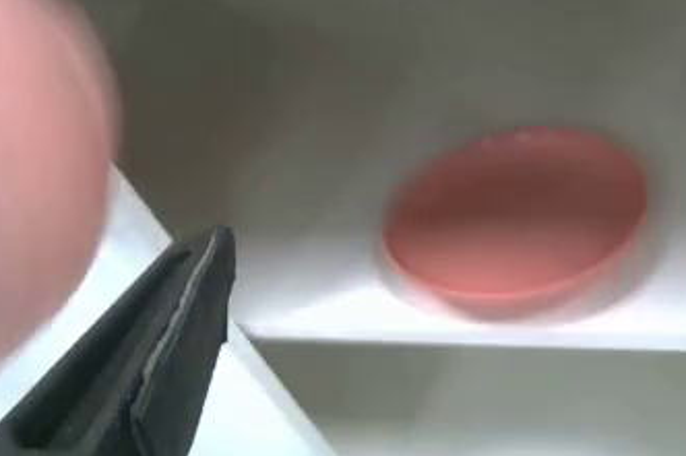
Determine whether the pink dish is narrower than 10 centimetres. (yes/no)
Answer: no
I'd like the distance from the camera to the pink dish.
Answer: 44.2 centimetres
